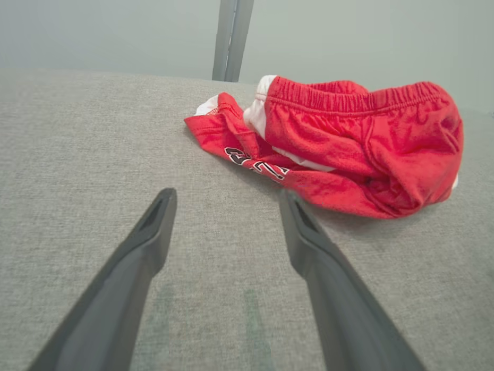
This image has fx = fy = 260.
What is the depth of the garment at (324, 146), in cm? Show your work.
Real size ≈ 19.2 cm
Edges: (197, 141), (462, 153)
Size in pixels = √((462 − 197)² + (153 − 141)²) = 265 px
Distance = focal length × real size / size in pixels = 260 × 19.2 / 265 = 18.8 cm
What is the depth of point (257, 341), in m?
0.13
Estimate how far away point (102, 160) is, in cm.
20.3
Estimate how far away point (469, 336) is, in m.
0.15
